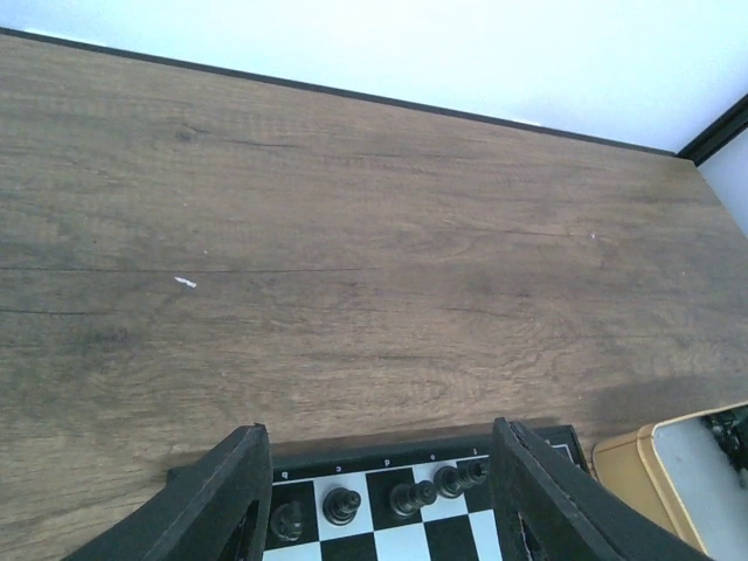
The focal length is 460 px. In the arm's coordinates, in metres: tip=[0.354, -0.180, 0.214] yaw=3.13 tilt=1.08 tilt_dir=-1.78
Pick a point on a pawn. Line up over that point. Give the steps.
Pawn: pixel (341, 503)
Going straight down, the gripper lands at: (254, 545)
Offset right in the picture ≈ 0.041 m
Offset up in the picture ≈ 0.019 m
Picture right, in the arm's axes = (cos(yaw), sin(yaw)) = (cos(3.13), sin(3.13)) = (-1.000, 0.012)
Picture up, in the arm's axes = (-sin(yaw), cos(yaw)) = (-0.012, -1.000)
Move = offset right * picture right + offset up * picture up = 0.041 * (-1.000, 0.012) + 0.019 * (-0.012, -1.000) = (-0.041, -0.019) m
Target = tip + move = (0.354, -0.180) + (-0.041, -0.019) = (0.313, -0.199) m
Length of the move = sqrt((-0.041)^2 + (-0.019)^2) = 0.045 m
Lined up before moving (within 0.02 m)? 0.045 >= 0.02, so no
